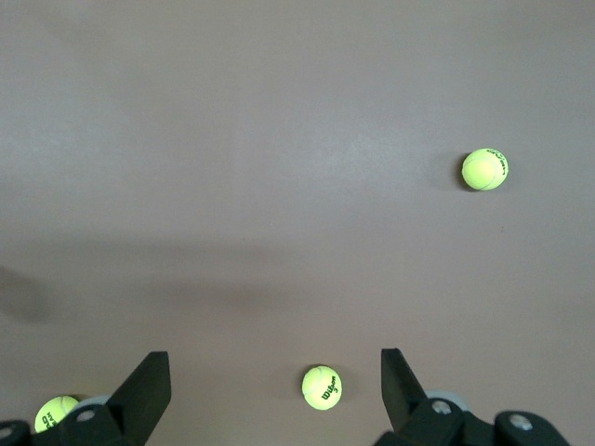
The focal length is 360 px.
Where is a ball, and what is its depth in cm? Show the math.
Location: (486, 164)
Endpoints: (485, 149), (485, 190)
Span in the image = 190 − 149 = 41 px
Actual span ≈ 6.5 cm
Depth = focal length × actual span ÷ span in the image = 360 × 6.5 ÷ 41 = 57.1 cm
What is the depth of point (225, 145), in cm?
61.4
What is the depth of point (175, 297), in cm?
64.0
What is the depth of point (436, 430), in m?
0.095
